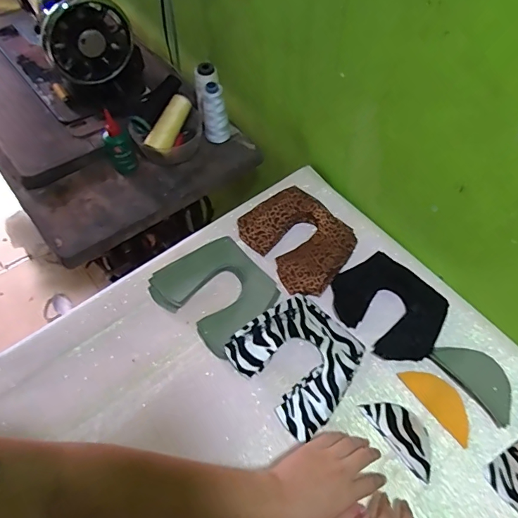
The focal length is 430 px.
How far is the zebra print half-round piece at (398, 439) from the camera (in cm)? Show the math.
Endpoints: (362, 404), (428, 483)
True size ≈ 12.8 cm
Apparent size = sqrt((428 - 362)^2 + (483 - 404)^2) = 103 px
Depth = focal length * true size / apparent size = 430 * 12.8 / 103 = 53.4 cm
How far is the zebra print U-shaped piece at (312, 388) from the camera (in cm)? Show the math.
Endpoints: (243, 327), (326, 425)
True size ≈ 17.3 cm
Apparent size = sqrt((326 - 243)^2 + (425 - 327)^2) = 128 px
Depth = focal length * true size / apparent size = 430 * 17.3 / 128 = 58.1 cm
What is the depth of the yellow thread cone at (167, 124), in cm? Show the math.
Endpoints: (187, 98), (154, 150)
True size ≈ 11.0 cm
Apparent size = sqrt((187 - 154)^2 + (150 - 98)^2) = 62 px
Depth = focal length * true size / apparent size = 430 * 11.0 / 62 = 76.3 cm
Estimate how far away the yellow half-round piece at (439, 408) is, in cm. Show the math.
Endpoints: (399, 373), (467, 446)
True size ≈ 13.2 cm
Apparent size = sqrt((467 - 399)^2 + (446 - 373)^2) = 100 px
Depth = focal length * true size / apparent size = 430 * 13.2 / 100 = 56.8 cm
